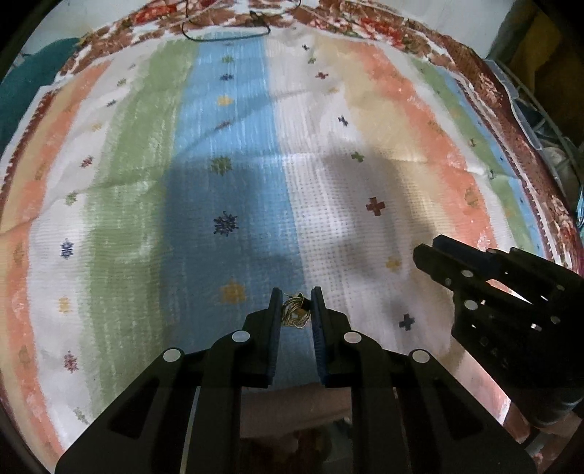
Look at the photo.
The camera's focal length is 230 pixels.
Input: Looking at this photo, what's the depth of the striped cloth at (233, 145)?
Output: 207 mm.
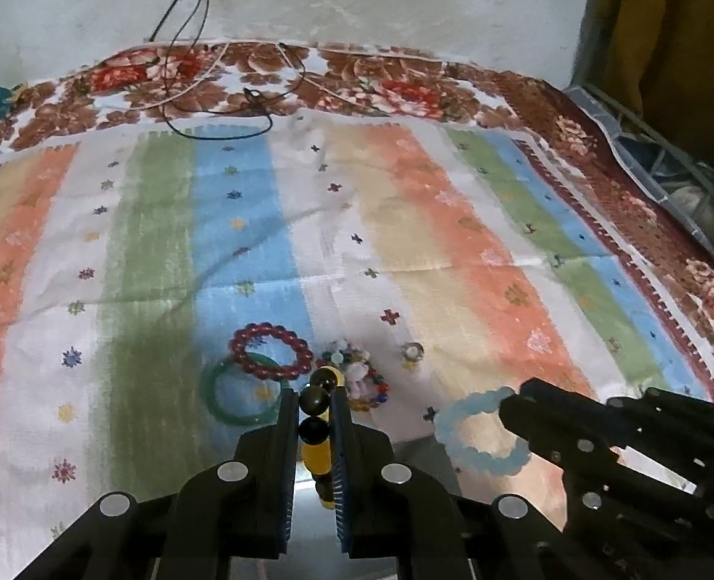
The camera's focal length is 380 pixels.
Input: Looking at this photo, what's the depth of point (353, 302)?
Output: 403 mm.
